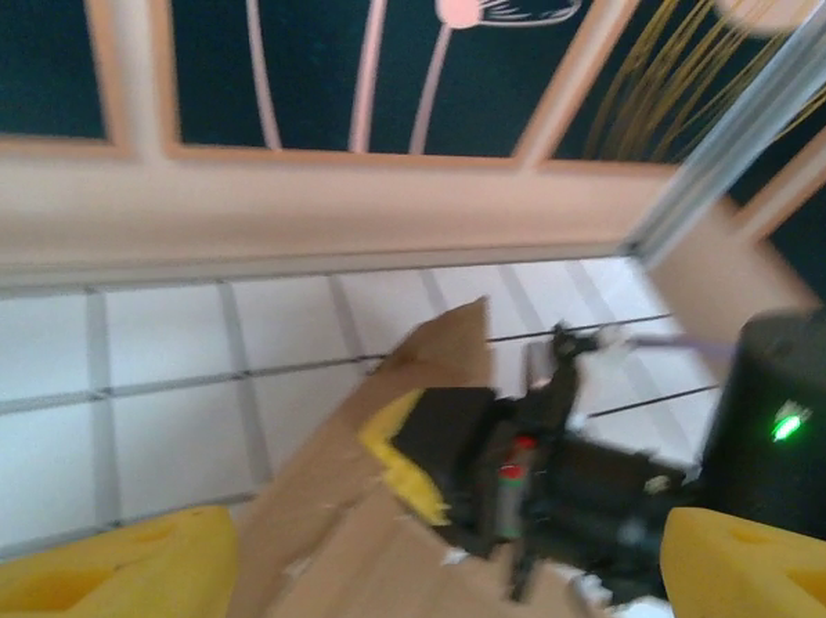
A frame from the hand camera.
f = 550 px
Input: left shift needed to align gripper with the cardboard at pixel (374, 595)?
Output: Yep.
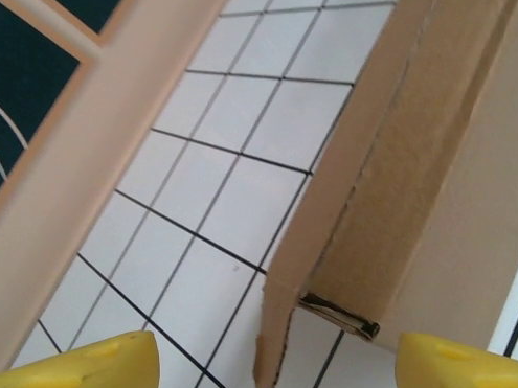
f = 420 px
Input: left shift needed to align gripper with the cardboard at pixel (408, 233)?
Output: Nope.
